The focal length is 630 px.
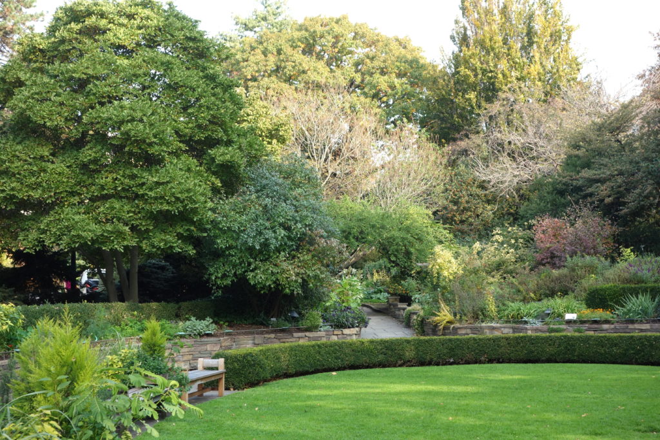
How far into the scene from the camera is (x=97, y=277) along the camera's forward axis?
30.3 metres

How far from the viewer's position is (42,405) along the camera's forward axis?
4.38m

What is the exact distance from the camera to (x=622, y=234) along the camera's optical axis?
19641mm

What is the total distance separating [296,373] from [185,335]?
2.77m

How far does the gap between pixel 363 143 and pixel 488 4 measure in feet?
35.9

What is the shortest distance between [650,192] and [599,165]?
252 centimetres

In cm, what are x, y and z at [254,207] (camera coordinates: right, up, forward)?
(-172, 28, 1448)

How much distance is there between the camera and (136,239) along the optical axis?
45.8 ft

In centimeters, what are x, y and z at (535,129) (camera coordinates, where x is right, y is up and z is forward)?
(828, 367, 2555)

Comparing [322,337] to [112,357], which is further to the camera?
[322,337]

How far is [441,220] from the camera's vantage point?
2431 cm

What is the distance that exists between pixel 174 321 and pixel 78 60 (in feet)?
21.0

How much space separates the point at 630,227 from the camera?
19594mm

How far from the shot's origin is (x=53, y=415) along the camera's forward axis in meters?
4.42

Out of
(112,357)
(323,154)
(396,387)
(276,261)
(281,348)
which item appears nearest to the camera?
(112,357)

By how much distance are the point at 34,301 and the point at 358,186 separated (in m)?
12.3

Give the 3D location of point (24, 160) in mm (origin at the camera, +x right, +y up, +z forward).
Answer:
(-6792, 1334, 14094)

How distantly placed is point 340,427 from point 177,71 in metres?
10.6

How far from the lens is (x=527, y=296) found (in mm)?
16000

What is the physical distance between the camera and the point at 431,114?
30.8 metres

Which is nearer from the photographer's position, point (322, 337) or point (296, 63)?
point (322, 337)

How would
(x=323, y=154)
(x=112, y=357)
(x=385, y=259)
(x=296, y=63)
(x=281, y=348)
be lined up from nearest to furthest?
(x=112, y=357) < (x=281, y=348) < (x=385, y=259) < (x=323, y=154) < (x=296, y=63)
